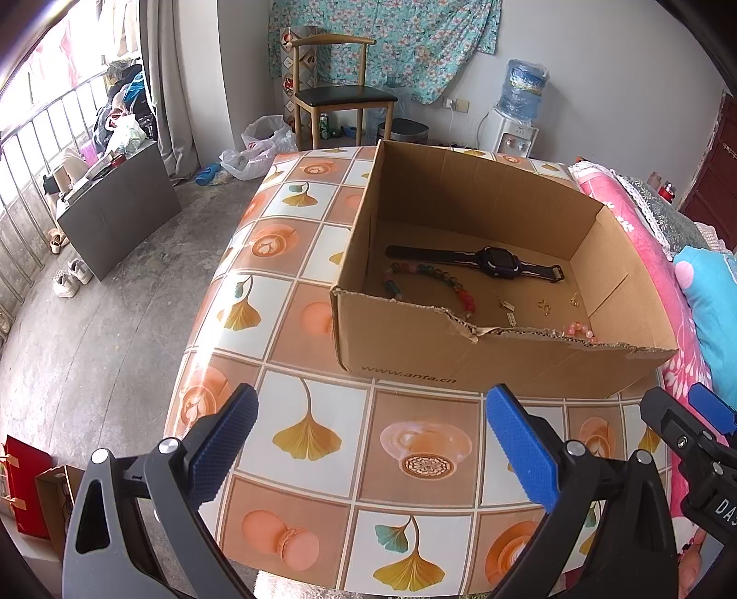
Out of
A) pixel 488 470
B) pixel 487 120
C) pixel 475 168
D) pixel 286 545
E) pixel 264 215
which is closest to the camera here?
pixel 286 545

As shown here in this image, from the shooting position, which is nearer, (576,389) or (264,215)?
(576,389)

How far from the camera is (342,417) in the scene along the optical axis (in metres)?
0.21

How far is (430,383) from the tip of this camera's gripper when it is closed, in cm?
10.9

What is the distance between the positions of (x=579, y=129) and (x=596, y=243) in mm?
1916

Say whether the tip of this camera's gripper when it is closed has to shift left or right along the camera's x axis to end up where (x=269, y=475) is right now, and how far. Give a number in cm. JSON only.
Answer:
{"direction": "left", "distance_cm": 7.5}

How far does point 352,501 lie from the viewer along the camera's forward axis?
0.574ft

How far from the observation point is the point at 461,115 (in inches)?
56.21

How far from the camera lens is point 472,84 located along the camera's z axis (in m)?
1.24

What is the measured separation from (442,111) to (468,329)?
1.83 metres

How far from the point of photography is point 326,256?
31.0cm

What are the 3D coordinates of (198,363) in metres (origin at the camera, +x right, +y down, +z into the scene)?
(-0.160, 0.050, 0.230)

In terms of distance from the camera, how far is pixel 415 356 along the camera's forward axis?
7.31 inches

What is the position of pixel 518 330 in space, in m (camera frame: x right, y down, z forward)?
(0.083, 0.011, 0.142)

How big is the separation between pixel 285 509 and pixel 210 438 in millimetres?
148

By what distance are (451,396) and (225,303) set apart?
0.24 m

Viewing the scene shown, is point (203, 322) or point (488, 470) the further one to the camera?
point (203, 322)

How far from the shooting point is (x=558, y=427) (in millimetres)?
208

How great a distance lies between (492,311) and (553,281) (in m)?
0.12

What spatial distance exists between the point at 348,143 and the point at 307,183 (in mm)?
1370

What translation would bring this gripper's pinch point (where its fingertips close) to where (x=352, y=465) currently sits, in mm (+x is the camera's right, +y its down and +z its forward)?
(-12, 82, 61)

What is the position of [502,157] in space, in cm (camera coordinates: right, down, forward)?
(29.9, -34.3, 51.8)

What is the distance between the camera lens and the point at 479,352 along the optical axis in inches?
6.56

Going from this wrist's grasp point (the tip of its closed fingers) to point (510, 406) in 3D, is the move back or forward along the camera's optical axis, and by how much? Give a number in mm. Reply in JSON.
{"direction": "back", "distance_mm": 46}

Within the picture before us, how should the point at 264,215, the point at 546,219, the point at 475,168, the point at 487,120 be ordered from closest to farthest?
the point at 475,168
the point at 546,219
the point at 264,215
the point at 487,120

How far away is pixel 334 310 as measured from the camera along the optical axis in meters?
0.16
